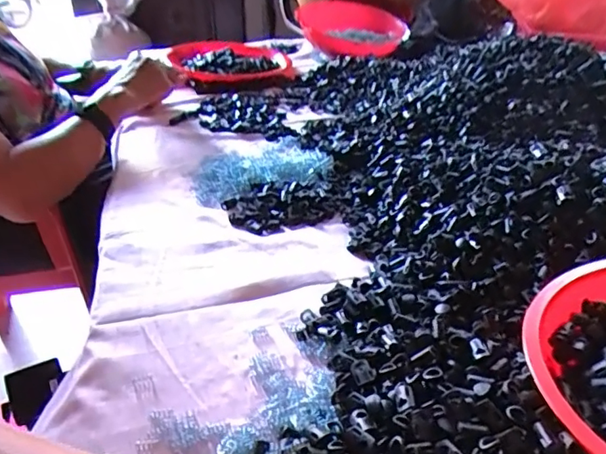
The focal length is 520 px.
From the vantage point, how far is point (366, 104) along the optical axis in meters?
0.896

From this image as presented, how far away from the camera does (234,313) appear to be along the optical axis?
495 mm

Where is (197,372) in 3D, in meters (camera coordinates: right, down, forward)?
(-0.089, 0.123, 0.436)

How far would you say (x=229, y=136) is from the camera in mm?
836

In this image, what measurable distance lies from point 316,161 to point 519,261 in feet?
1.066

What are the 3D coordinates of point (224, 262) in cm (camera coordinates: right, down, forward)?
(-8.5, 3.9, 56.3)

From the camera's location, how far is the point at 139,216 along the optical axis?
2.088 ft

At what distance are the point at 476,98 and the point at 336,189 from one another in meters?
0.237

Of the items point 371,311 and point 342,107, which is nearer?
point 371,311

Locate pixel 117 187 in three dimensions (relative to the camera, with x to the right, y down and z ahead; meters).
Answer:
(-0.258, -0.055, 0.728)

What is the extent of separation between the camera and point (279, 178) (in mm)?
685

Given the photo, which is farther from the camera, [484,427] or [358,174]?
[358,174]

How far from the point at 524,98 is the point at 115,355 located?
1.948 feet

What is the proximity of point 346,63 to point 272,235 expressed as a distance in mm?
554

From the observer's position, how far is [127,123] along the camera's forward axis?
858mm

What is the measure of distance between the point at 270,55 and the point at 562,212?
2.611 ft

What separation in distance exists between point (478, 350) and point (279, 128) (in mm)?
533

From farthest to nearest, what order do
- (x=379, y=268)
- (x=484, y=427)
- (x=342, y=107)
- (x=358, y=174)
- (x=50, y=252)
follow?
(x=342, y=107), (x=50, y=252), (x=358, y=174), (x=379, y=268), (x=484, y=427)

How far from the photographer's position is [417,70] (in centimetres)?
91.6

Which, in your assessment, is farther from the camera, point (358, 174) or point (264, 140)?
point (264, 140)

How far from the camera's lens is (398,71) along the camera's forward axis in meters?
0.954

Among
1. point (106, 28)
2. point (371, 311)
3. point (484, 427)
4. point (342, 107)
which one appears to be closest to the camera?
point (484, 427)

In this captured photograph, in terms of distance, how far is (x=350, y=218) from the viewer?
0.629 meters
